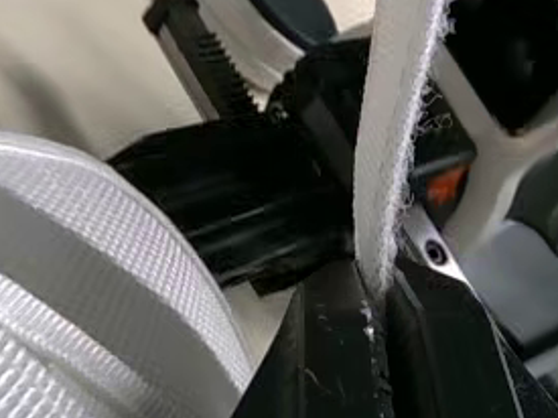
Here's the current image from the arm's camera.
Input: Tell me how far into the scene the surface at x=3, y=307 sits, measured from the camera. In cm, please.
Output: 7.2 cm or so.
Input: Let me know the depth of the surface at x=29, y=118. In cm, please.
Output: It's roughly 20.0 cm from the lens.
Input: Find the distance between the surface at x=181, y=134 and the camera. In cm, please.
Output: Approximately 15.0 cm.
Input: Out of the surface at x=433, y=9 and the surface at x=439, y=216, which is closer in?
Output: Should be the surface at x=433, y=9.
Input: How far does the camera sit from the surface at x=445, y=388 in cm?
Output: That's 6.6 cm.
